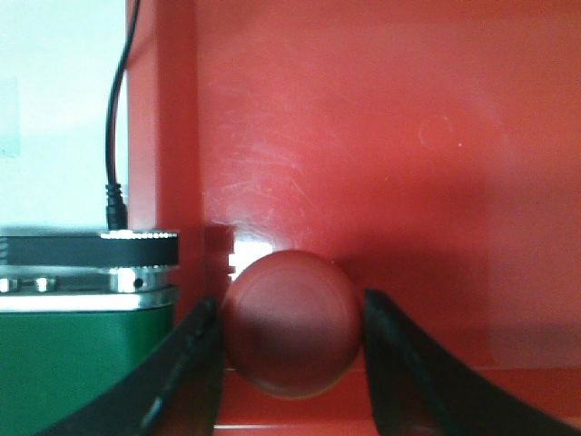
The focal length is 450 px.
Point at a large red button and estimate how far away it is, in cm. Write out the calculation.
Position in the image: (291, 311)
Edges: (283, 252), (301, 397)
Size in the image = √((301 - 283)² + (397 - 252)²) = 146 px
Physical size ≈ 3.6 cm
Distance = focal length × physical size / size in the image = 450 × 3.6 / 146 = 11.1 cm
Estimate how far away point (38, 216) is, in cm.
22.1
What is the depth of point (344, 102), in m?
0.21
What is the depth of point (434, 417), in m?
0.07
